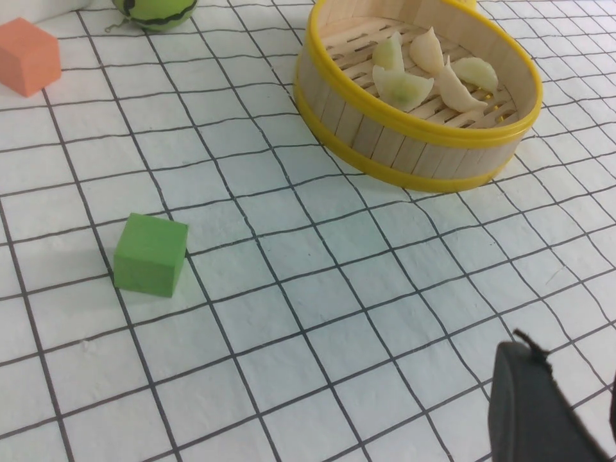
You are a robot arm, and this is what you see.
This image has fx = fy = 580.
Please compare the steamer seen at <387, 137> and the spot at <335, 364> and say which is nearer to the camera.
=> The spot at <335, 364>.
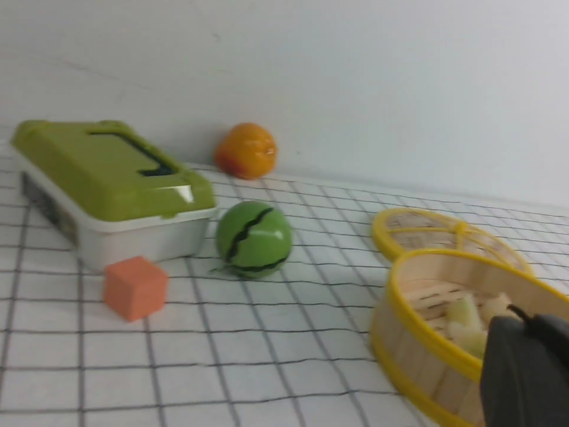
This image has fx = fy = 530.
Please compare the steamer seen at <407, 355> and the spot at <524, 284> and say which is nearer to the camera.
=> The steamer seen at <407, 355>.
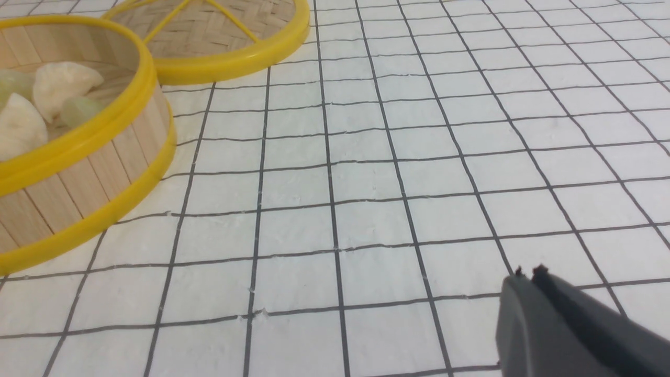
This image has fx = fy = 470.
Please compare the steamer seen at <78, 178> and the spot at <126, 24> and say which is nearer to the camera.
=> The steamer seen at <78, 178>.
